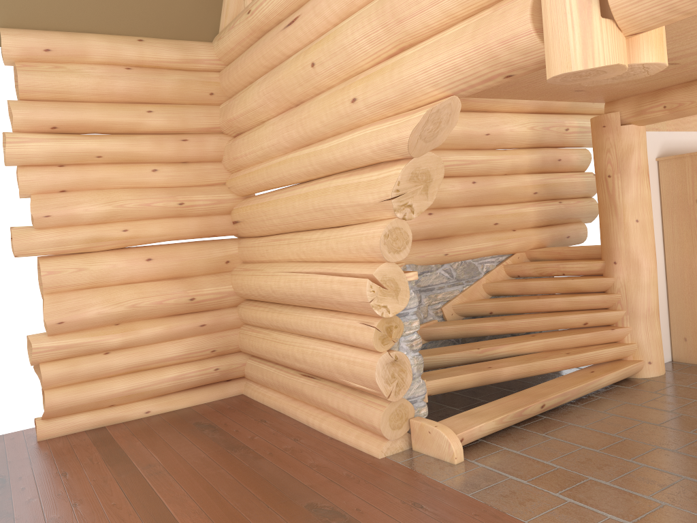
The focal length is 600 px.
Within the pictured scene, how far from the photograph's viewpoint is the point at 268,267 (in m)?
6.73

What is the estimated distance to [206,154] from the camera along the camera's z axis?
7.32 m

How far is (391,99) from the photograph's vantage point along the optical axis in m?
4.46

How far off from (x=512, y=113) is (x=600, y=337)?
296 cm

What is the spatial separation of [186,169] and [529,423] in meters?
4.77

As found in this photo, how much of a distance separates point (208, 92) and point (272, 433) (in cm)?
412

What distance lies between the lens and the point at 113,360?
22.5ft

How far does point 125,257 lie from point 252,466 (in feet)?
10.2

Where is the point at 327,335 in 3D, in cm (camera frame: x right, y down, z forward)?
(-20, 70, 568)

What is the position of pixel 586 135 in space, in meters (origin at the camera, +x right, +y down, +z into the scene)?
(3.23, -1.71, 8.19)

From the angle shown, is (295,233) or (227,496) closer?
(227,496)

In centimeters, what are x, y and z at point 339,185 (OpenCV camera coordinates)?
(-8, -67, 535)

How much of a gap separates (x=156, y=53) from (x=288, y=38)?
81.4 inches

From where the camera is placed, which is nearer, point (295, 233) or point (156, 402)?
point (295, 233)

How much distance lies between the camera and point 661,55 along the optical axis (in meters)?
3.22

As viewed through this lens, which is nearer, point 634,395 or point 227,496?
point 227,496

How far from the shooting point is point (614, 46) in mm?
2959

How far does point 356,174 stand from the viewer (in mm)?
5188

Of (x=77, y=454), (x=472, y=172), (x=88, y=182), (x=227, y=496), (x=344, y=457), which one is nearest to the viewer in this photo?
(x=227, y=496)

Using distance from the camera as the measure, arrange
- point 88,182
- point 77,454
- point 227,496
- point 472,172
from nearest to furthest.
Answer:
point 227,496, point 77,454, point 88,182, point 472,172

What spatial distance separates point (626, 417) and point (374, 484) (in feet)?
8.21

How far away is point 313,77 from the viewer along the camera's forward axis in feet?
17.8

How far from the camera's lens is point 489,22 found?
3.54 meters
